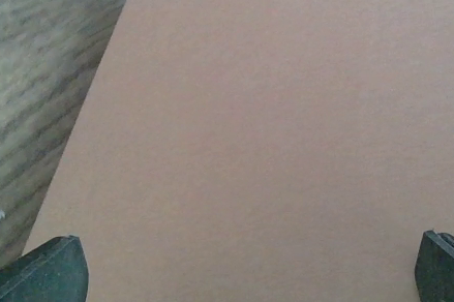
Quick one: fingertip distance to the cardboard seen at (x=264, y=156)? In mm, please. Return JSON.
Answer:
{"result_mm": 39}
